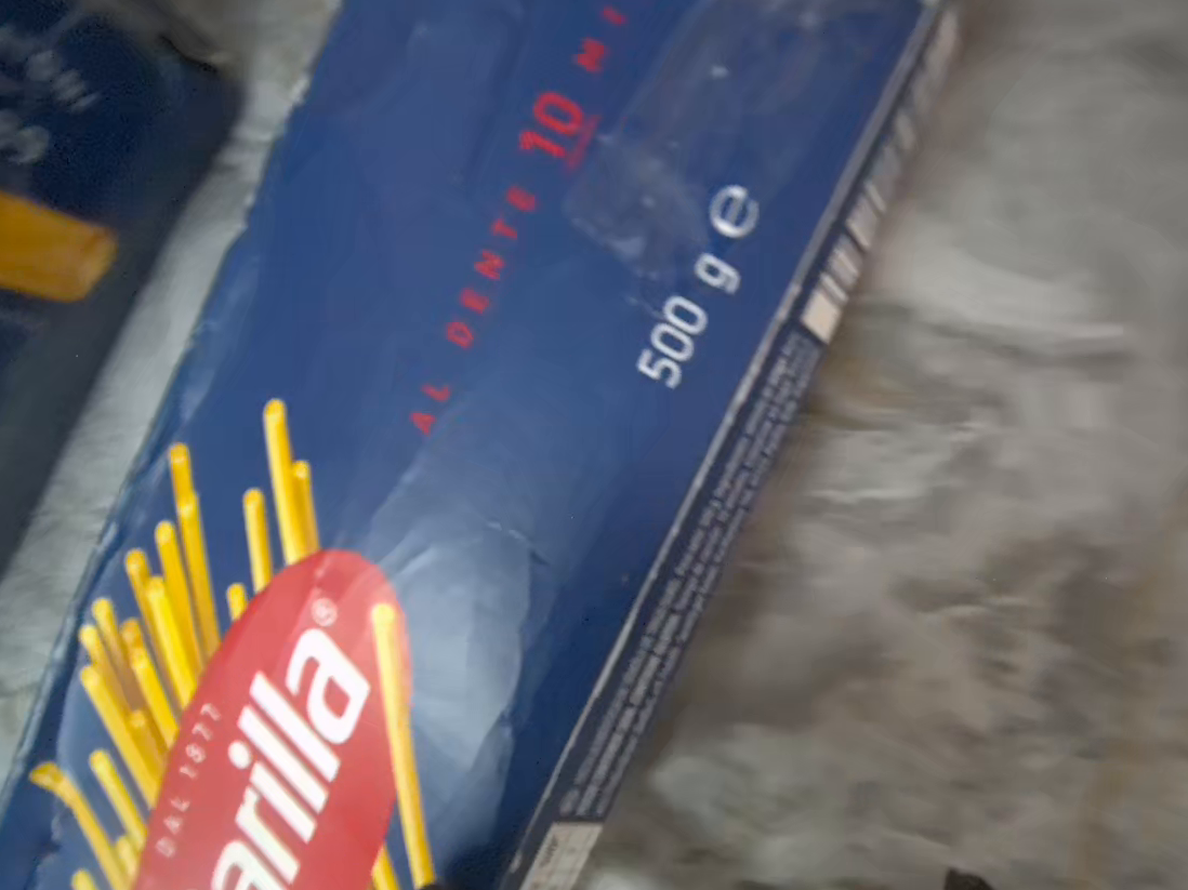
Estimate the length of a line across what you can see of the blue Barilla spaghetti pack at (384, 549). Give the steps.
Actual size ≈ 8.9 cm
Edge pixels: (147, 445), (672, 677)
Size in the image = sqrt((672 - 147)^2 + (677 - 445)^2) = 574 px
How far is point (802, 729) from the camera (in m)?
0.115
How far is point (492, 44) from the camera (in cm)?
9.7
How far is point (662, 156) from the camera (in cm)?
9.3
